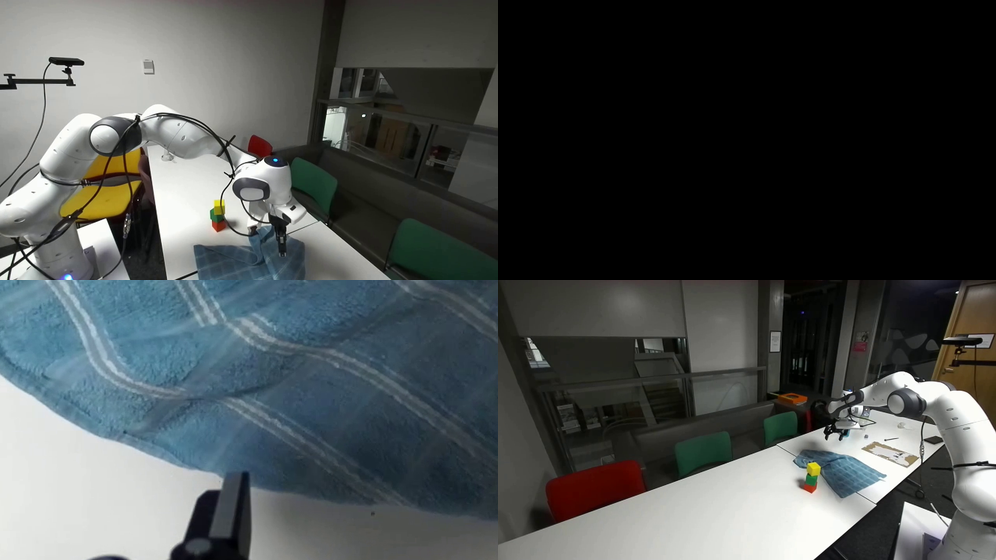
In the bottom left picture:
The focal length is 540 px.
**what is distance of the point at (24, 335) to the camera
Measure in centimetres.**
Depth: 28.4 centimetres.

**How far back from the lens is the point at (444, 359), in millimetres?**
Roughly 293 millimetres.

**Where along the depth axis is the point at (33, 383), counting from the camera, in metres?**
The point at (33, 383) sits about 0.292 metres away.

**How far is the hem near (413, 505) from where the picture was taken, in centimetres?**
32.8 centimetres from the camera.

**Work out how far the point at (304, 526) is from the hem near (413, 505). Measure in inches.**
Roughly 2.8 inches in a straight line.

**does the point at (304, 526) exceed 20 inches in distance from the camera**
nope

